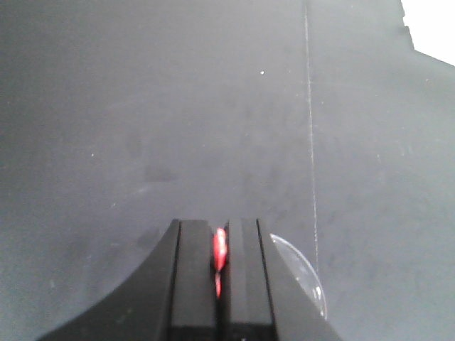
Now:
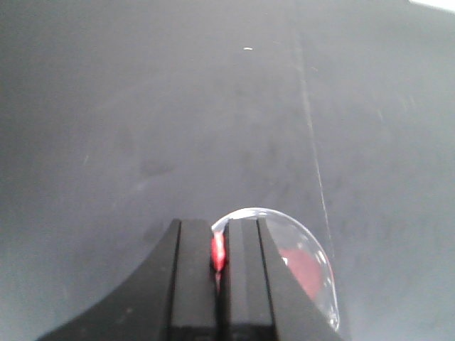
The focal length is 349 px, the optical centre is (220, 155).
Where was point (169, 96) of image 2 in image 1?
[182, 105]
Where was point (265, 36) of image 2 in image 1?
[280, 64]
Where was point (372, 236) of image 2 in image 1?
[358, 275]
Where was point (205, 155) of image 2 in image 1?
[209, 170]
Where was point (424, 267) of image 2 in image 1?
[402, 312]
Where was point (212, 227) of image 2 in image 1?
hidden
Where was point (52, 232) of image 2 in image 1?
[48, 223]
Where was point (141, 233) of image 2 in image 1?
[136, 237]
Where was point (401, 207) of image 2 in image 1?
[387, 250]
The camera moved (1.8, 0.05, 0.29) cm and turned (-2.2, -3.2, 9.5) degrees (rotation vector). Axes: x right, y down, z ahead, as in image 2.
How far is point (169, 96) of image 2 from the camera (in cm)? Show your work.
Same point in image 1: (182, 105)
Lens distortion: small
Without the rotation = (182, 105) rotated by (2.2, 3.2, -9.5) degrees = (193, 97)
Shift in x = 193 - 169 = 24 px
Pixels from centre = 193 - 220 = -27 px
Depth = (focal length * move right - pixels from centre * move ahead) / shift = (349 * 1.8 - (-27) * 0.29) / 24 = (628.2 - (-7.83)) / 24 = 636.03 / 24 = 26.5 cm
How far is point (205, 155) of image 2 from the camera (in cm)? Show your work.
Same point in image 1: (209, 170)
Lens distortion: small
Without the rotation = (209, 170) rotated by (2.2, 3.2, -9.5) degrees = (230, 157)
Shift in x = 230 - 205 = 25 px
Pixels from centre = 230 - 220 = 10 px
Depth = (focal length * move right - pixels from centre * move ahead) / shift = (349 * 1.8 - 10 * 0.29) / 25 = (628.2 - 2.9) / 25 = 625.3 / 25 = 25.0 cm
